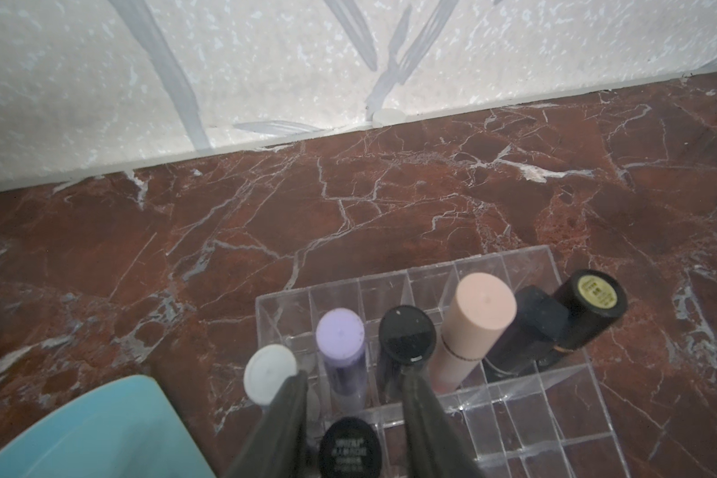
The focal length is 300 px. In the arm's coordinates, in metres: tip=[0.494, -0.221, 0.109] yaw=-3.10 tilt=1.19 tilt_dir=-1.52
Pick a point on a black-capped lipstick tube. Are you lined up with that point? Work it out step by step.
Black-capped lipstick tube: at (349, 453)
Spot straight below the gripper: (360, 438)
Error right in the picture ~ -0.003 m
Error up in the picture ~ -0.014 m
Picture right, in the arm's axes = (cos(yaw), sin(yaw)) = (cos(-3.10), sin(-3.10)) = (-0.999, -0.042)
Picture up, in the arm's axes = (-sin(yaw), cos(yaw)) = (0.042, -0.999)
Move = error right * picture right + error up * picture up = -0.003 * (-0.999, -0.042) + (-0.014) * (0.042, -0.999) = (0.002, 0.014) m
Target = tip + move = (0.494, -0.221) + (0.002, 0.014) = (0.496, -0.207) m
Length of the move = sqrt(0.002**2 + 0.014**2) = 0.014 m
Lined up (within 0.02 m)? 0.014 < 0.02, so yes
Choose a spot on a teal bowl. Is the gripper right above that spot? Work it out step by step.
Teal bowl: at (87, 441)
Spot straight below the gripper: (360, 438)
Error right in the picture ~ -0.153 m
Error up in the picture ~ -0.002 m
Picture right, in the arm's axes = (cos(yaw), sin(yaw)) = (cos(-3.10), sin(-3.10)) = (-0.999, -0.042)
Picture up, in the arm's axes = (-sin(yaw), cos(yaw)) = (0.042, -0.999)
Move = error right * picture right + error up * picture up = -0.153 * (-0.999, -0.042) + (-0.002) * (0.042, -0.999) = (0.153, 0.008) m
Target = tip + move = (0.494, -0.221) + (0.153, 0.008) = (0.647, -0.213) m
Length of the move = sqrt(0.153**2 + 0.008**2) = 0.153 m
Lined up (within 0.02 m)? 0.153 >= 0.02, so no
